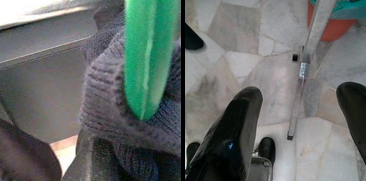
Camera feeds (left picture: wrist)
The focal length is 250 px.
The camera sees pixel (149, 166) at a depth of 6.1 cm.
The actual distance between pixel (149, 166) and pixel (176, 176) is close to 0.7 cm.
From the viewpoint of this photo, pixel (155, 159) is 6.3 cm away.
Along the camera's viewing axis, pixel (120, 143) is 6.2 cm out.
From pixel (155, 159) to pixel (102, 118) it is 1.8 cm.
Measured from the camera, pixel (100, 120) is 6.2 cm away.
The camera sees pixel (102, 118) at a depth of 6.2 cm.
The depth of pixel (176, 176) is 5.9 cm.
